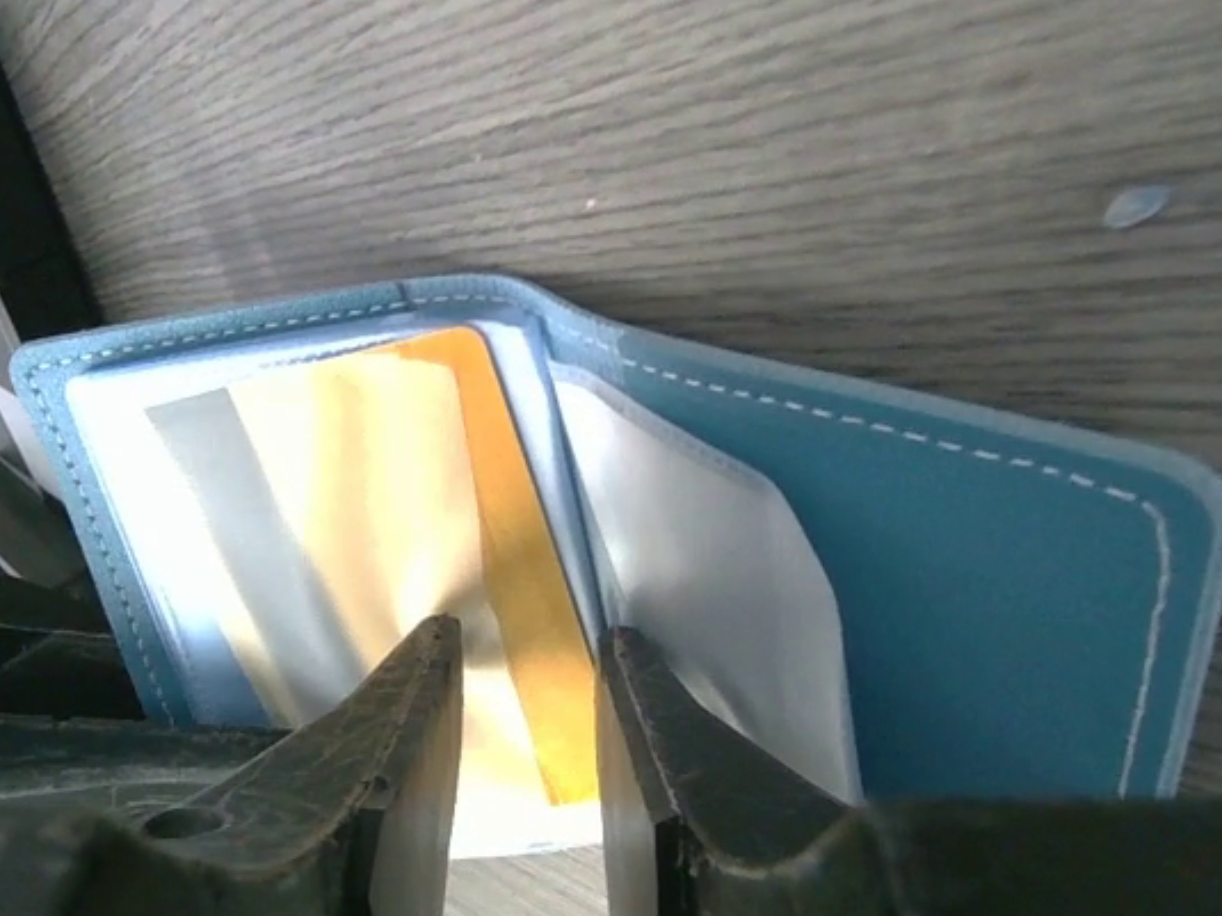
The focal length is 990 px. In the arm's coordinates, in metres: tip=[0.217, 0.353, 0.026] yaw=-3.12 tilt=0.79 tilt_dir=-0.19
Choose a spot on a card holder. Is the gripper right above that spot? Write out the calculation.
Card holder: at (1015, 540)
Spot straight below the gripper: (526, 645)
Gap right in the image: about 0.055 m
Gap up in the image: about 0.050 m
Image right, in the arm's axes = (cos(yaw), sin(yaw)) = (cos(-3.12), sin(-3.12)) = (-1.000, -0.022)
Image up, in the arm's axes = (-sin(yaw), cos(yaw)) = (0.022, -1.000)
Move = gap right * image right + gap up * image up = 0.055 * (-1.000, -0.022) + 0.050 * (0.022, -1.000) = (-0.054, -0.051) m
Target = tip + move = (0.217, 0.353) + (-0.054, -0.051) = (0.163, 0.302) m
Length of the move = sqrt((-0.054)^2 + (-0.051)^2) = 0.074 m
Lined up (within 0.02 m)? 0.074 >= 0.02, so no
